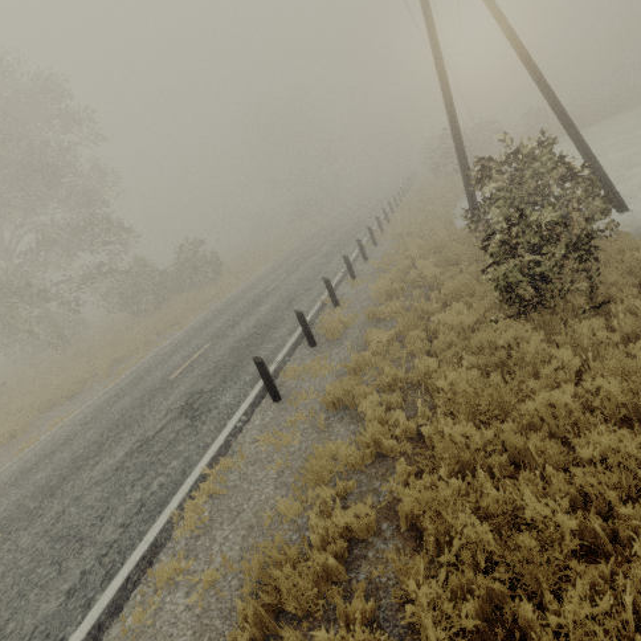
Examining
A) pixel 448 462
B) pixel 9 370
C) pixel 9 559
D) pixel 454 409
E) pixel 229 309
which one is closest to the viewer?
pixel 448 462

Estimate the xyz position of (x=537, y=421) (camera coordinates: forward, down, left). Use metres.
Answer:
(5.31, 1.22, -2.64)

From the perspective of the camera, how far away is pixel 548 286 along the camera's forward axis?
281 inches

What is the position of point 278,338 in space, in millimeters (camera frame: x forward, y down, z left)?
(12030, 467, 1188)

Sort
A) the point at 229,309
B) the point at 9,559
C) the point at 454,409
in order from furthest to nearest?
the point at 229,309 → the point at 9,559 → the point at 454,409

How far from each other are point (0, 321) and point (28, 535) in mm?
16686

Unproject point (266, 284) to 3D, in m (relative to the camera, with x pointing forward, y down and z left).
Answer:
(20.20, -1.80, 2.58)

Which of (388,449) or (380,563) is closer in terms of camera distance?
(380,563)

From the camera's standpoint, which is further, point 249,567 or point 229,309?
point 229,309

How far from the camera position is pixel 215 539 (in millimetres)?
5811

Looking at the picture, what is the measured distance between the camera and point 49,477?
29.8 feet

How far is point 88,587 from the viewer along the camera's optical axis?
5.64m

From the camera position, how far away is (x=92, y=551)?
625 cm

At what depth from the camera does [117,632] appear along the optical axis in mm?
4991

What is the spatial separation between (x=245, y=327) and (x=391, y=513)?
32.5ft

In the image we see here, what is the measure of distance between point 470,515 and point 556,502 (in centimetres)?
81

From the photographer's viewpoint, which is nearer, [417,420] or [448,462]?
[448,462]

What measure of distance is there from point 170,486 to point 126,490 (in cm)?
94

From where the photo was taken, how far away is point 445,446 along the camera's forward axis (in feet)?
17.2

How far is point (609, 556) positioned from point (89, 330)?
33895 millimetres

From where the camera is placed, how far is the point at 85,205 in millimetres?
23388

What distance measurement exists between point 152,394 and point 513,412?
364 inches

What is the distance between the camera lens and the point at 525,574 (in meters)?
3.78
